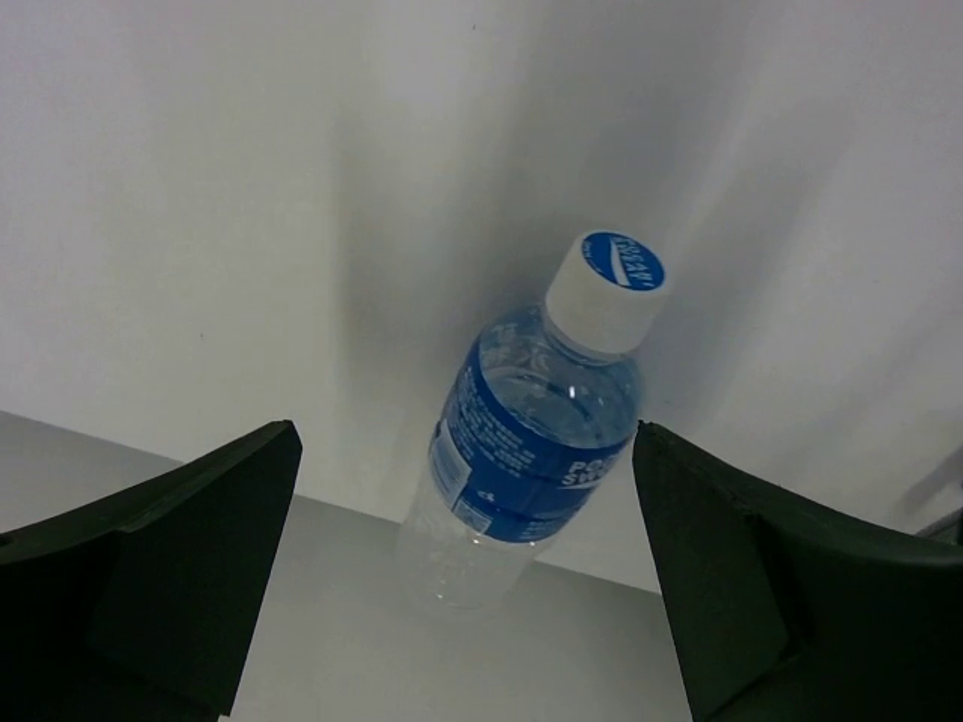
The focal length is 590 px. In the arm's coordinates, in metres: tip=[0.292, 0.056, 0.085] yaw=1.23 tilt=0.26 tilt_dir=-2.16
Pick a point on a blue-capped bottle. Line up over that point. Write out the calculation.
Blue-capped bottle: pixel (539, 414)
Going straight down, the gripper lands at: (524, 252)
Offset right in the image ~ 0.016 m
Offset up in the image ~ -0.022 m
Image right, in the arm's axes = (cos(yaw), sin(yaw)) = (cos(1.23), sin(1.23)) = (0.334, 0.942)
Image up, in the arm's axes = (-sin(yaw), cos(yaw)) = (-0.942, 0.334)
Move = offset right * image right + offset up * image up = 0.016 * (0.334, 0.942) + (-0.022) * (-0.942, 0.334) = (0.026, 0.008) m
Target = tip + move = (0.292, 0.056) + (0.026, 0.008) = (0.318, 0.064) m
Length of the move = sqrt(0.026**2 + 0.008**2) = 0.027 m
Lined up before the move (within 0.02 m)? 0.027 >= 0.02, so no
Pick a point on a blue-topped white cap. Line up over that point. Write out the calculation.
Blue-topped white cap: pixel (610, 286)
Going straight down, the gripper lands at: (524, 252)
Offset right in the image ~ 0.031 m
Offset up in the image ~ 0.021 m (measured parallel to the ground, though from here the point appears below the landing spot)
Image right, in the arm's axes = (cos(yaw), sin(yaw)) = (cos(1.23), sin(1.23)) = (0.334, 0.942)
Image up, in the arm's axes = (-sin(yaw), cos(yaw)) = (-0.942, 0.334)
Move = offset right * image right + offset up * image up = 0.031 * (0.334, 0.942) + 0.021 * (-0.942, 0.334) = (-0.009, 0.036) m
Target = tip + move = (0.292, 0.056) + (-0.009, 0.036) = (0.283, 0.092) m
Length of the move = sqrt((-0.009)**2 + 0.036**2) = 0.037 m
Lined up before the move (within 0.02 m)? 0.037 >= 0.02, so no
